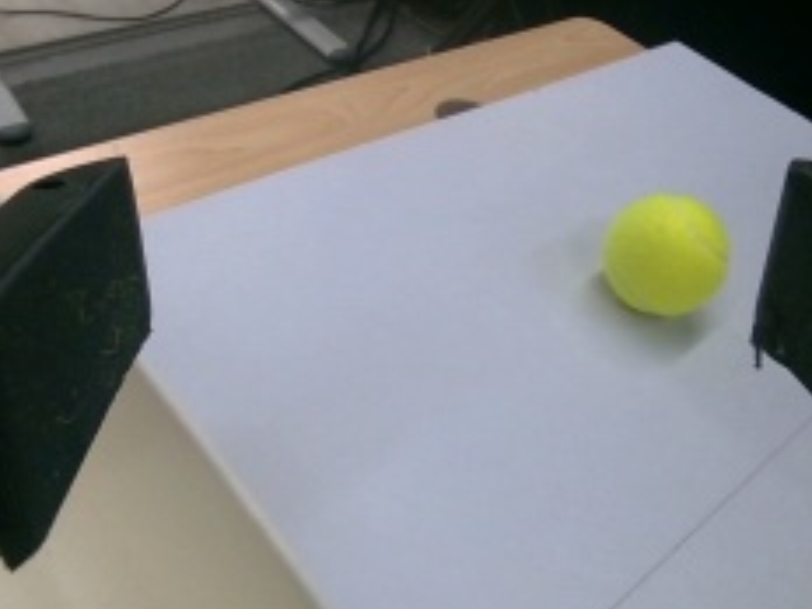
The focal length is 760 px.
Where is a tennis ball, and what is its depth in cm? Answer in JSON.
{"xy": [666, 253], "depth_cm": 39.1}
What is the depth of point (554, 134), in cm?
55.6
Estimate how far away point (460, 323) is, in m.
0.401
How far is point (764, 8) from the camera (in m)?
1.273
